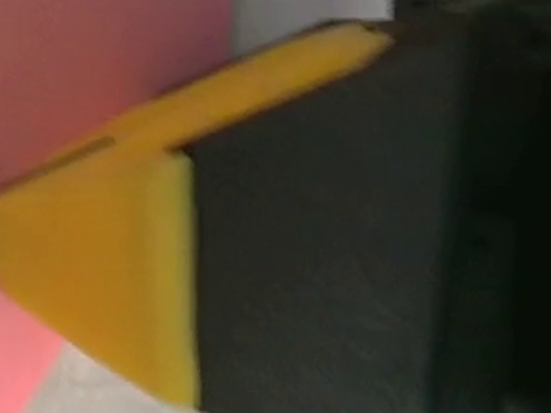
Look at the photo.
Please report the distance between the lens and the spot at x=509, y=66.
~10.0 centimeters
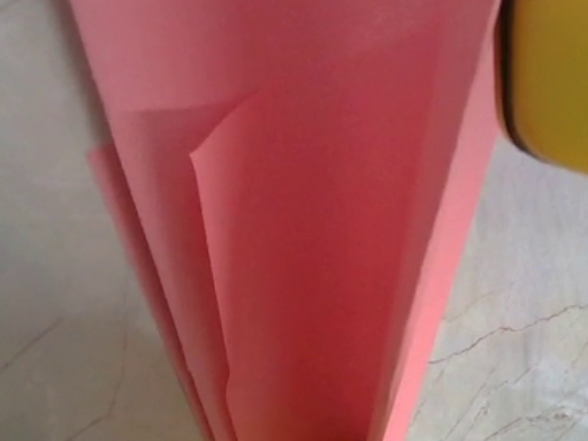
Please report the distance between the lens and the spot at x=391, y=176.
~8.0 centimeters
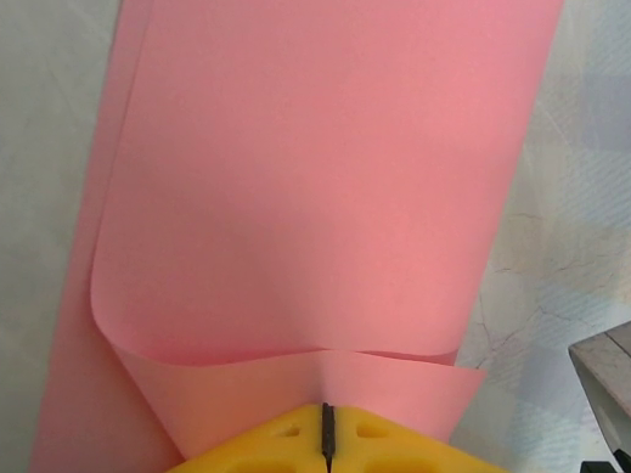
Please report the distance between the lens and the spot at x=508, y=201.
~13.4 centimeters
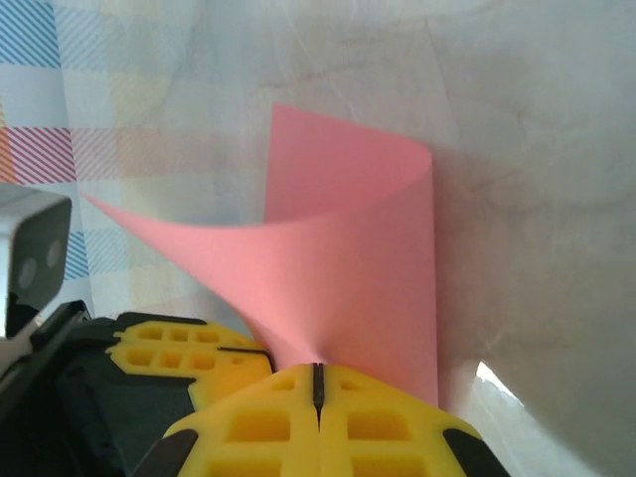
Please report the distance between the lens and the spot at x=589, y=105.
~6.7 centimeters
